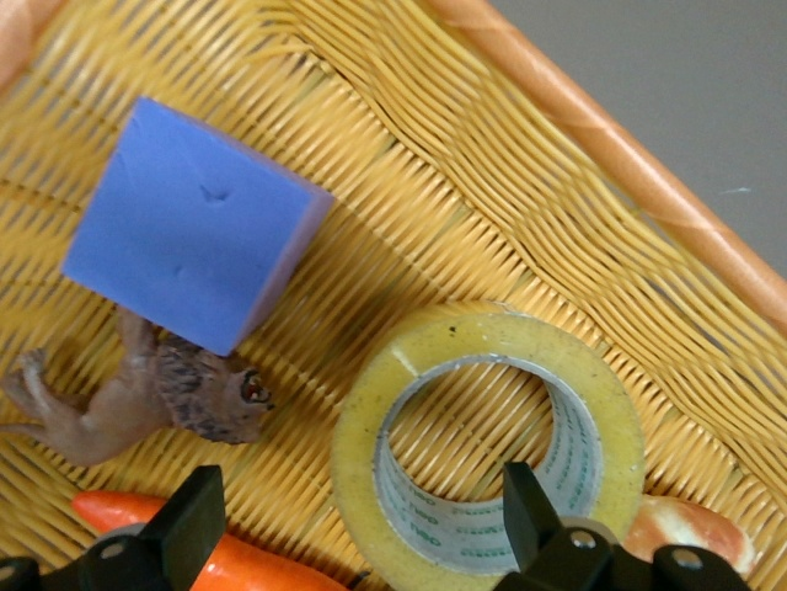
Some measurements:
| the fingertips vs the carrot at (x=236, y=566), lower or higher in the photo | higher |
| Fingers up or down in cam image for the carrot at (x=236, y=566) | down |
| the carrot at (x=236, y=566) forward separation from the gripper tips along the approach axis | 28 mm |
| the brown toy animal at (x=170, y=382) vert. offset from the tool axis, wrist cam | up 24 mm |
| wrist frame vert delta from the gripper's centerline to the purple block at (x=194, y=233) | up 81 mm |
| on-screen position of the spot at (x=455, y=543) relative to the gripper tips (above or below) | below |
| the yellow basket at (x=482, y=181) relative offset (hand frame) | right 45 mm, up 102 mm, forward 34 mm |
